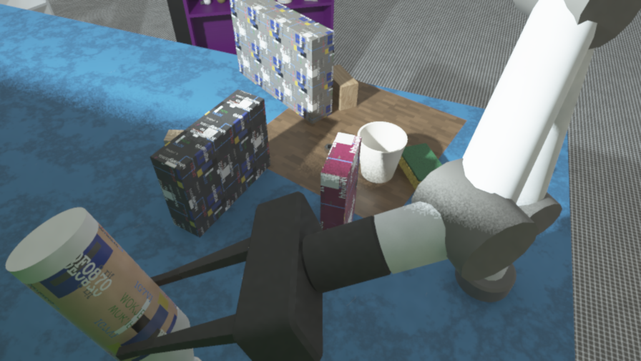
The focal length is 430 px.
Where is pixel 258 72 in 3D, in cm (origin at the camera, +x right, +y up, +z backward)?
(-14.9, 25.9, -102.4)

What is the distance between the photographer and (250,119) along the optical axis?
2.382 ft

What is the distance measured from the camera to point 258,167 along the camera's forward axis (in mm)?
813

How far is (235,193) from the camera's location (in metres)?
0.772

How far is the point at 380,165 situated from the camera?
77.7 centimetres

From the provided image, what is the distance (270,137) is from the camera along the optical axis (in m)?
0.913

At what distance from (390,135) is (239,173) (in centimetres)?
29.5

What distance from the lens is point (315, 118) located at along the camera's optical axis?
3.103 feet

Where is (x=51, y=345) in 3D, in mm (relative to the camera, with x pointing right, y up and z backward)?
(-371, -227, -587)

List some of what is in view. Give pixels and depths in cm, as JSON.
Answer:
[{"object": "box", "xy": [285, 55], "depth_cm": 90.1}, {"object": "cup", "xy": [380, 141], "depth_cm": 83.3}, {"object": "block", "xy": [344, 89], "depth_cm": 94.9}]

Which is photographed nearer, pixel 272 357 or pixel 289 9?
pixel 272 357

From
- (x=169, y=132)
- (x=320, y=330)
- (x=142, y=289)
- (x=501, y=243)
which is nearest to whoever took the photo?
(x=501, y=243)

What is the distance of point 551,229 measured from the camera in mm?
743

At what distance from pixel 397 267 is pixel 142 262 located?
50.1 centimetres

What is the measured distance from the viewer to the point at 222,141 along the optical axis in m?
0.679

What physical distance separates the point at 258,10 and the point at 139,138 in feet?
1.216

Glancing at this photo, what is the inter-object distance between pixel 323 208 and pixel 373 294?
6.05 inches

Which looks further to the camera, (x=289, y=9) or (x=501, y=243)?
(x=289, y=9)
